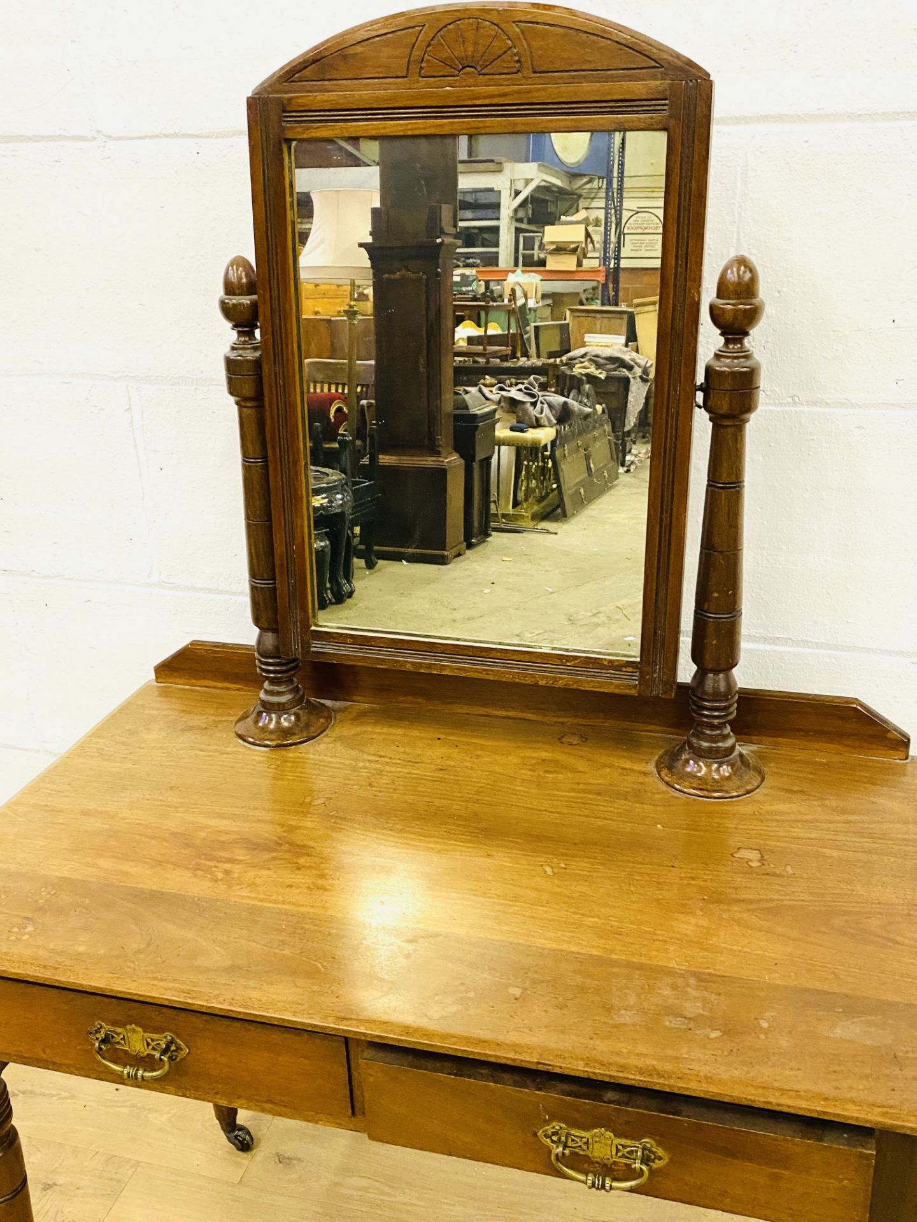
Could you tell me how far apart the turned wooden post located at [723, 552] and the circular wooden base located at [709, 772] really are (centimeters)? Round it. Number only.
24
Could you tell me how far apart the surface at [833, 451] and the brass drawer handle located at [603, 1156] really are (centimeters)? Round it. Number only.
80
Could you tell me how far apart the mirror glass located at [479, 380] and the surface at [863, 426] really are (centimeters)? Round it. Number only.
43
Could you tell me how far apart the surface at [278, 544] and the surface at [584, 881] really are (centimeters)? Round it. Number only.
51
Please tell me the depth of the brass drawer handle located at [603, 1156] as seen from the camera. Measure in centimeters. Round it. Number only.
139
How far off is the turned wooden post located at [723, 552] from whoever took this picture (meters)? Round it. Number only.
1.62
